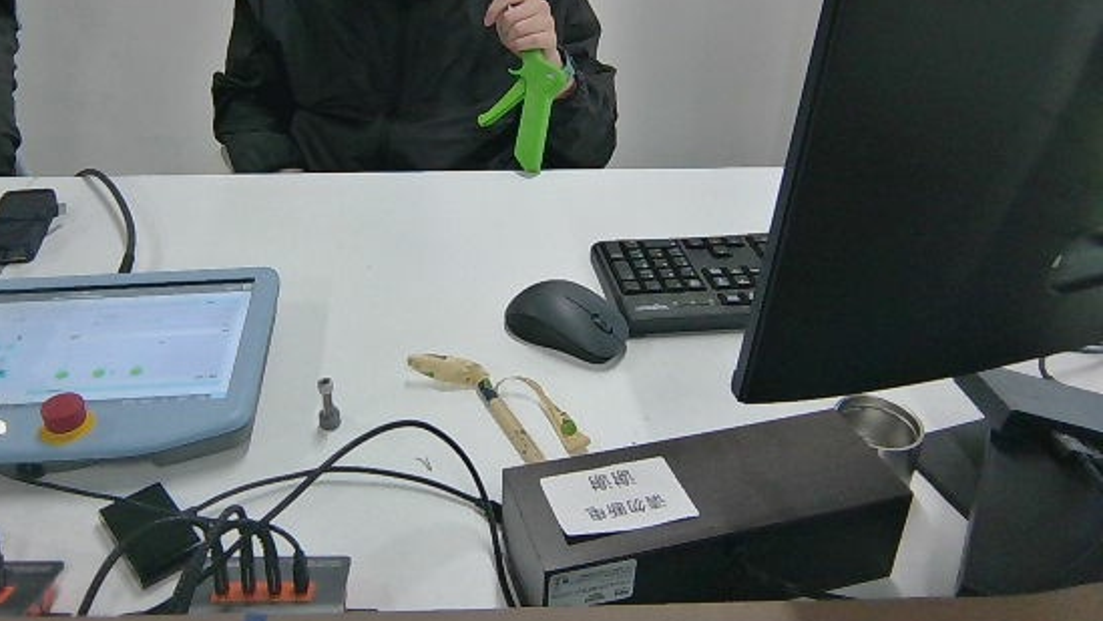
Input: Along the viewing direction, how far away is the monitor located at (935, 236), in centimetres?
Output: 46.8 cm.
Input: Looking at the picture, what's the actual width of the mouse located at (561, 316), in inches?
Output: 2.4 in.
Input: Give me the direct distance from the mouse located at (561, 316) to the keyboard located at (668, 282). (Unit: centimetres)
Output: 12.3 cm.
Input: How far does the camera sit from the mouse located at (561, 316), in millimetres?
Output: 771 mm.
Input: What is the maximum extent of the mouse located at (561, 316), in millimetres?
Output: 99 mm.
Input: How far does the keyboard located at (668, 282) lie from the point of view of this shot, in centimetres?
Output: 83.5 cm.
